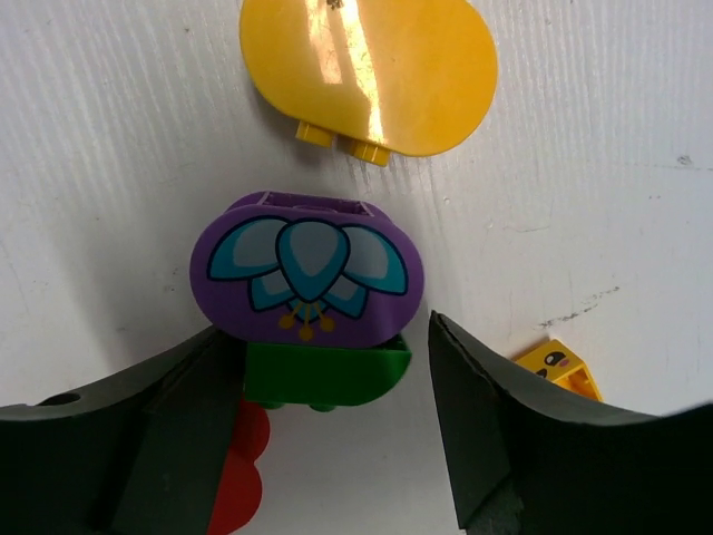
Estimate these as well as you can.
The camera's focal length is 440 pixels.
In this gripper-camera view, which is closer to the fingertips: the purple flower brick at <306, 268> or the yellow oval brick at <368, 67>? purple flower brick
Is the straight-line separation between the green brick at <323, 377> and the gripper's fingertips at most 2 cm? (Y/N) N
